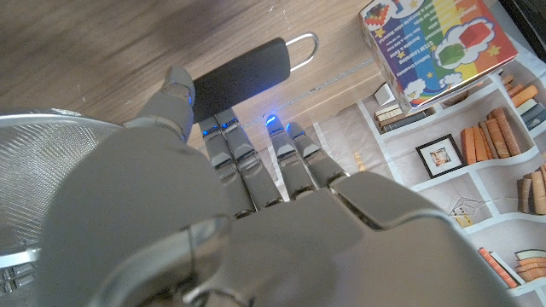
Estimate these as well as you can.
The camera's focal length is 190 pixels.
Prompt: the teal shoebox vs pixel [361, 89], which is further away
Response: There isn't a teal shoebox in this view.

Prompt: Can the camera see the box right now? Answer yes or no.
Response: yes

